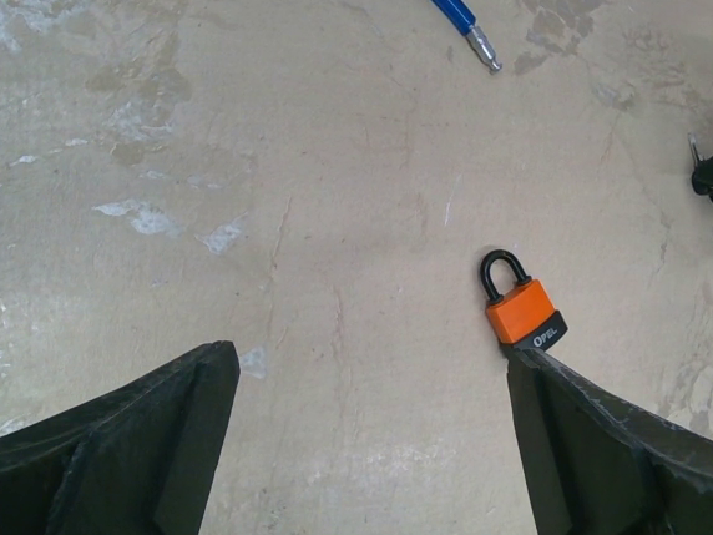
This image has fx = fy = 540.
Checking: how far is the padlock at (524, 312) from my camera right now?
A) 0.24 meters
B) 0.48 meters
C) 0.34 meters
Answer: C
farther from camera: the spot at (338, 36) or the spot at (67, 211)?
A) the spot at (67, 211)
B) the spot at (338, 36)
Answer: B
Please tell me the depth of the spot at (458, 33) as seen from the camera.
A) 0.74 meters
B) 0.36 meters
Answer: B
